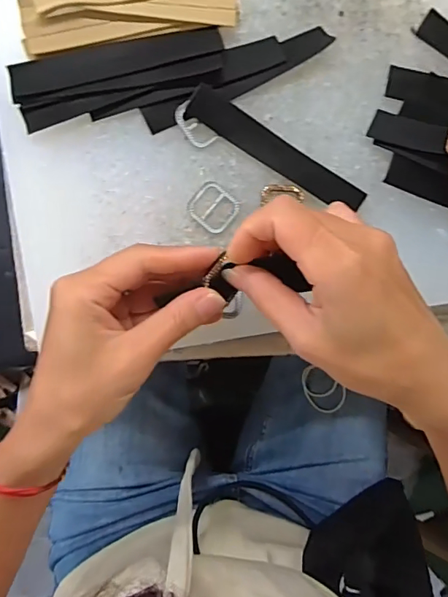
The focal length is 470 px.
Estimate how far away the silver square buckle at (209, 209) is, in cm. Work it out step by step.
Edge pixels: (194, 193), (231, 224)
Actual span ≈ 3.1 cm
Span in the image = √((231 − 194)² + (224 − 193)²) = 48 px
Depth = focal length × actual span ÷ span in the image = 470 × 3.1 ÷ 48 = 30.4 cm
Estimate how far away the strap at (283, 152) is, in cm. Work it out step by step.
Edge pixels: (190, 98), (363, 201)
Actual span ≈ 13.0 cm
Span in the image = √((363 − 190)² + (201 − 98)²) = 201 px
Depth = focal length × actual span ÷ span in the image = 470 × 13.0 ÷ 201 = 30.4 cm
